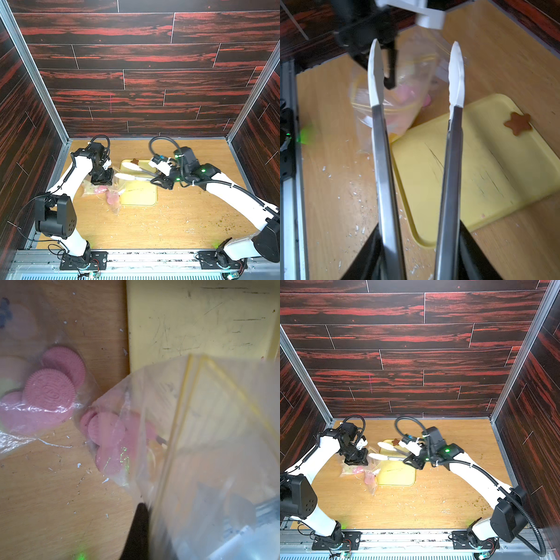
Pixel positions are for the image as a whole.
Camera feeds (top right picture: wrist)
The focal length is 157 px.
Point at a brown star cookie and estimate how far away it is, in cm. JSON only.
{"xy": [518, 123], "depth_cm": 33.8}
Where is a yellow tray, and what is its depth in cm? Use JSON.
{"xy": [504, 174], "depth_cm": 30.7}
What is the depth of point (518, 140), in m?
0.331
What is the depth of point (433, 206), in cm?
29.8
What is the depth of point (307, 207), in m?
0.329
